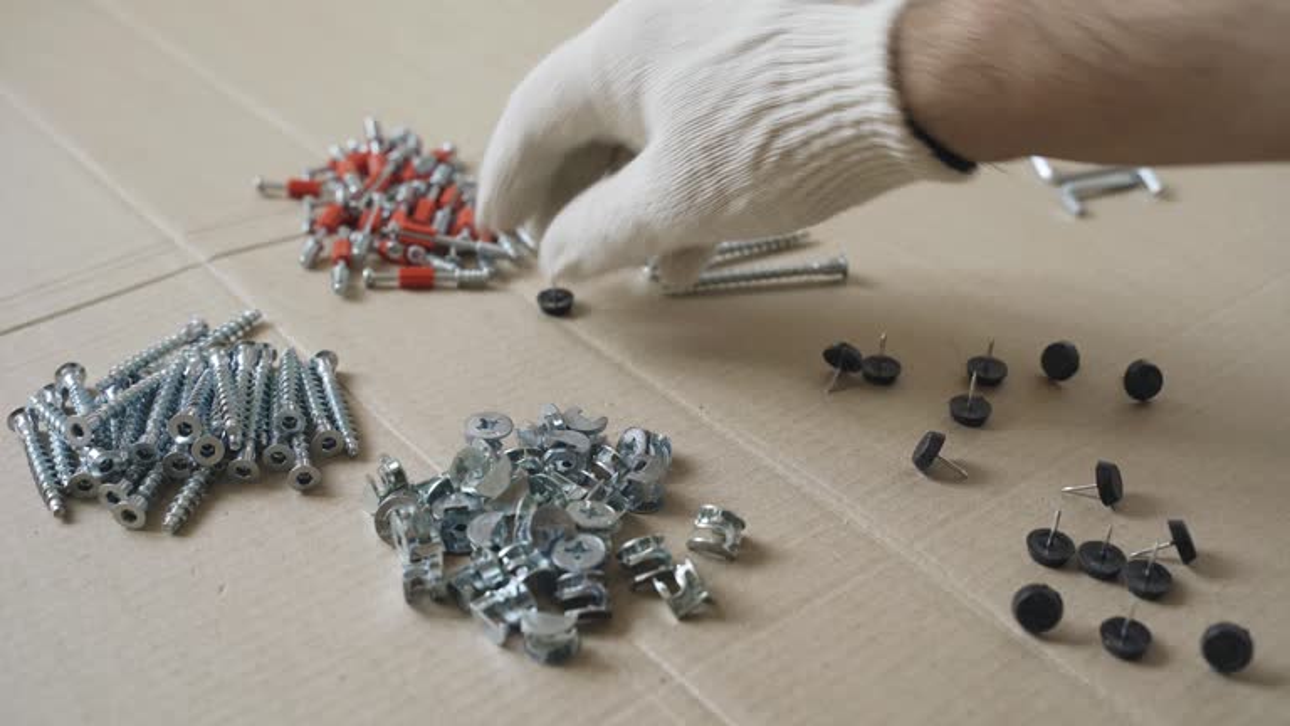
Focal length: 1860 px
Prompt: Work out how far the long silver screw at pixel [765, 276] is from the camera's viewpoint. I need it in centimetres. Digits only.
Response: 61.4

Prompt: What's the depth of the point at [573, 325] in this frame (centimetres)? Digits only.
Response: 59.7

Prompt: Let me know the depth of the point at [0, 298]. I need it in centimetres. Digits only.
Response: 59.5

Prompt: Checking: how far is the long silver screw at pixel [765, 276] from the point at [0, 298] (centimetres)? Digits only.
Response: 24.7

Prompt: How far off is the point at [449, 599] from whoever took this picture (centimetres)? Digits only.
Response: 49.5

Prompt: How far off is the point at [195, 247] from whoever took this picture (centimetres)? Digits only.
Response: 62.4

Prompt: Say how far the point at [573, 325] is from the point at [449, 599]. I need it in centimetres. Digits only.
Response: 13.0

